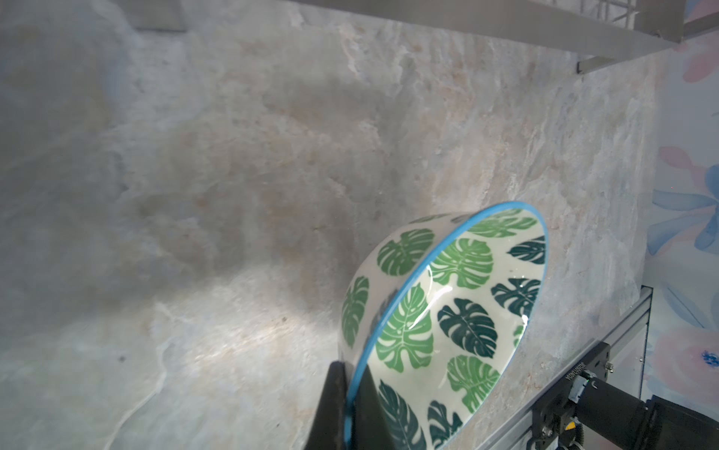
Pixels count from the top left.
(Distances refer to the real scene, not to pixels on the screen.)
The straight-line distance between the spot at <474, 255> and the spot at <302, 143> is 11.6 centimeters.
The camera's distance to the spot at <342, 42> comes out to 14.9 centimeters.
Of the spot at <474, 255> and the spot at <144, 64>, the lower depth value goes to the spot at <144, 64>.
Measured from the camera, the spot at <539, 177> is 26.5 centimeters away.
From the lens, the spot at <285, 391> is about 16.2 centimeters away.
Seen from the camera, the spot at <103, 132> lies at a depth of 10.7 centimeters.
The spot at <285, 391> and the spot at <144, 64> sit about 17.9 centimeters from each other.
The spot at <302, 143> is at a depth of 14.6 centimeters.
